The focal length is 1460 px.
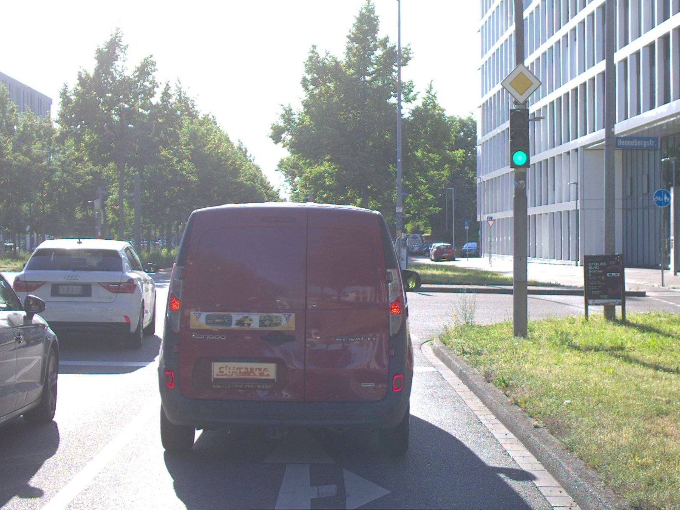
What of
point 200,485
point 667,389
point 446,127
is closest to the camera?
point 200,485

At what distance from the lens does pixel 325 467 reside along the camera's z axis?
9.84m

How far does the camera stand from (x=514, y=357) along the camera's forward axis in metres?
16.6

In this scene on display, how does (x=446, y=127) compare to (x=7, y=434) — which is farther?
(x=446, y=127)

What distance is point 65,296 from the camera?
59.7 ft

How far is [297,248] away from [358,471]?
5.04ft

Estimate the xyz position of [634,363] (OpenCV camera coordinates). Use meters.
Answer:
(3.25, 1.19, 16.08)

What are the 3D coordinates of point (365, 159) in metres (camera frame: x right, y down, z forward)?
(1.10, -4.07, 62.18)

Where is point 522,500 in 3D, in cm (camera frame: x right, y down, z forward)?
(112, 149, 888)

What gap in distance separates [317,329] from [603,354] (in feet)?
27.1

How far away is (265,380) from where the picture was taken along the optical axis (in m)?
9.62

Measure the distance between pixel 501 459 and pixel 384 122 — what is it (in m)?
52.8

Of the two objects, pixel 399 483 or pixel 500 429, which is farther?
pixel 500 429

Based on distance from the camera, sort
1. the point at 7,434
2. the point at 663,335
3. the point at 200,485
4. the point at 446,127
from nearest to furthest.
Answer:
the point at 200,485, the point at 7,434, the point at 663,335, the point at 446,127

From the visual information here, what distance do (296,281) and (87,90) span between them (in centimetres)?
5869

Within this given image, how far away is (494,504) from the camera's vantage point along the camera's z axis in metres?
8.65

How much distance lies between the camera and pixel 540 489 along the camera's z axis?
915 cm

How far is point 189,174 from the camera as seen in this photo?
73.5 meters

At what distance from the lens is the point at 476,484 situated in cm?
936

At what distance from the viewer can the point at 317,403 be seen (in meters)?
9.50

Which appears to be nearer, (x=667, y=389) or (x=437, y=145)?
(x=667, y=389)

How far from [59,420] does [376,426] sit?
3160mm

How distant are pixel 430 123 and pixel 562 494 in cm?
5415
